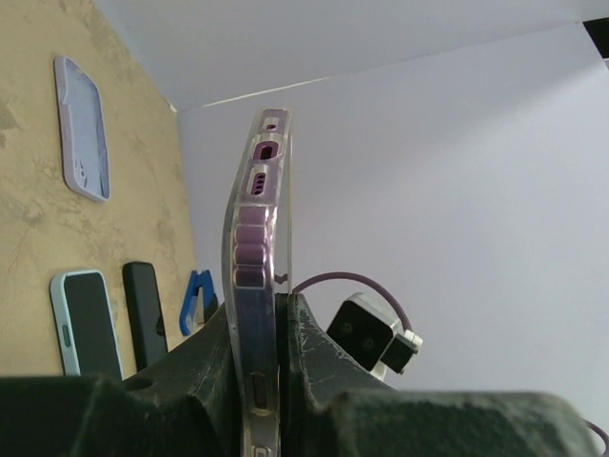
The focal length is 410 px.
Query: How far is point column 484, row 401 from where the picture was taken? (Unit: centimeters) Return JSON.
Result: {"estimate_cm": 3.3}
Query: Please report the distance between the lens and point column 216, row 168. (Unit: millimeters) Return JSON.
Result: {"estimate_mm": 867}
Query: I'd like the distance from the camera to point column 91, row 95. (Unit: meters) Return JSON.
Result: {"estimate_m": 0.476}
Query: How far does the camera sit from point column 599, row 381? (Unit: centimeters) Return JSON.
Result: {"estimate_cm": 74.0}
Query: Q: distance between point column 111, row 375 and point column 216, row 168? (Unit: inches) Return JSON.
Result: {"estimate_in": 21.8}
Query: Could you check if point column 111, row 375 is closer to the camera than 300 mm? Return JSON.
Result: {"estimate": false}
